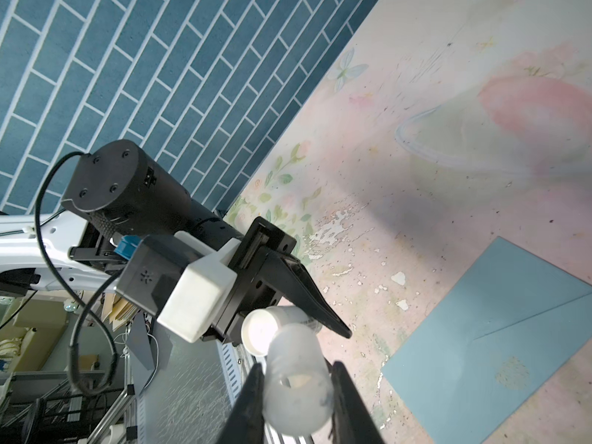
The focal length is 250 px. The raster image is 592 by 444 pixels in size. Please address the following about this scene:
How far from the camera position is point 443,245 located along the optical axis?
0.344 metres

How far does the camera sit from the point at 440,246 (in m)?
0.346

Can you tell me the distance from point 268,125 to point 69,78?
43.1 cm

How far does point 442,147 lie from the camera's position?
39.5cm

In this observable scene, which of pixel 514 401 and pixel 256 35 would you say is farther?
pixel 256 35

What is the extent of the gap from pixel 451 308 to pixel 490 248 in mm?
84

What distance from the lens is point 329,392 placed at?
0.255 ft

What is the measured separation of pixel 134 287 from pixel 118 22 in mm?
596

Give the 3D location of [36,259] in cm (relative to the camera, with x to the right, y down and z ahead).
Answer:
(-28.2, 3.8, 26.8)

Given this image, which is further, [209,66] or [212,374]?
[209,66]

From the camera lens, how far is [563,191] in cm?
28.6

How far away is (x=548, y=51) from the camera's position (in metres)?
0.349

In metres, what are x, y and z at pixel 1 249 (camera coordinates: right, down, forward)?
(-0.308, 0.027, 0.258)

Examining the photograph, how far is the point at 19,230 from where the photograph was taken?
0.265 metres

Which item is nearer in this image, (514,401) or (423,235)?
(514,401)

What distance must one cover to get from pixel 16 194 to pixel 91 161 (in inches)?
23.34

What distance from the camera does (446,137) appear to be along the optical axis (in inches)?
15.59

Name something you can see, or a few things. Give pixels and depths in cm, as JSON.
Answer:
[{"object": "envelope", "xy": [500, 344], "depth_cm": 27.1}, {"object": "translucent cap", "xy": [296, 387], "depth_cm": 7.6}, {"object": "white glue-stick tube", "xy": [262, 330], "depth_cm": 13.7}]
